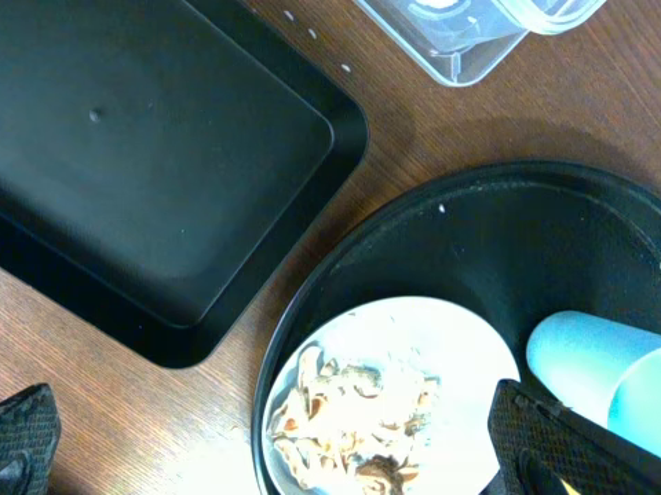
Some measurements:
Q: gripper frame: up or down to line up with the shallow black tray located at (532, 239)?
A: down
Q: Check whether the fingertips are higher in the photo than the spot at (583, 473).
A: yes
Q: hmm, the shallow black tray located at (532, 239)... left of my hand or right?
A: right
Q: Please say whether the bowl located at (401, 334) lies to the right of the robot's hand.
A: yes
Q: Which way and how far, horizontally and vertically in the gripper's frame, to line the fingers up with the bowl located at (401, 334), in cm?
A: right by 8.5 cm; down by 11.8 cm
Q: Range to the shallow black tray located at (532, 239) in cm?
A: about 31.6 cm
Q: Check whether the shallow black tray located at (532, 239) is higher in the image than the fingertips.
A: yes
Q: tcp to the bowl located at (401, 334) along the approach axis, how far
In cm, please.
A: about 18.2 cm
